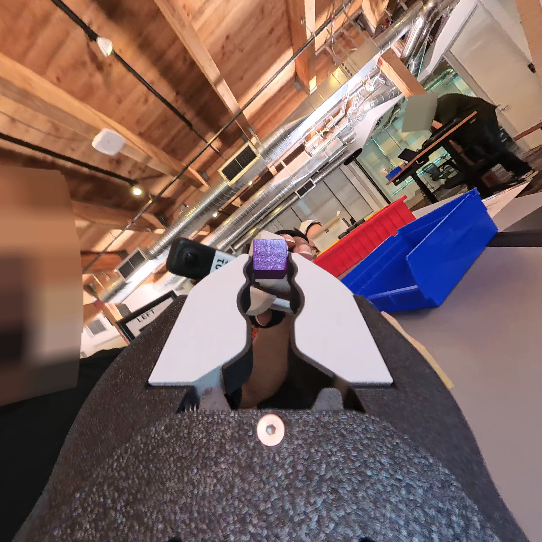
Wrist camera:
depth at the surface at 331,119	485.8 cm.
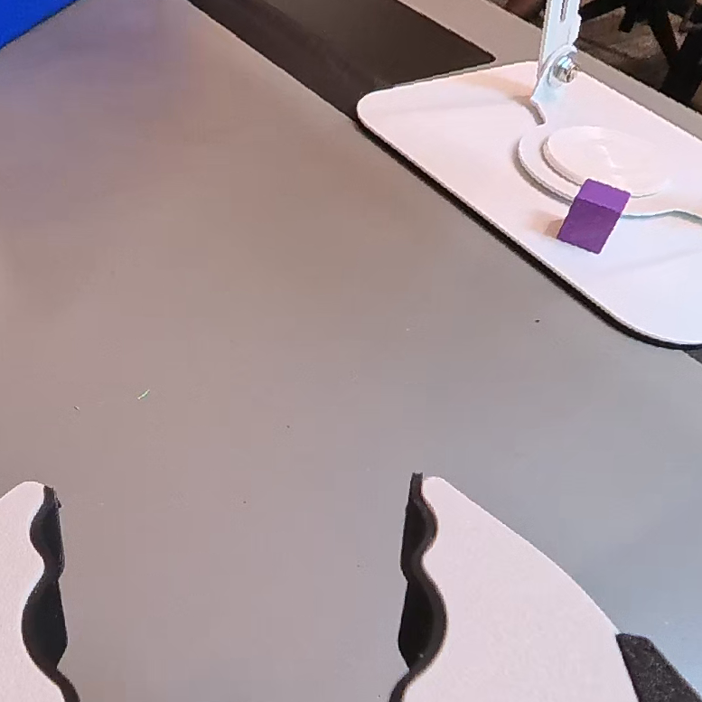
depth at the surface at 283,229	34.4 cm.
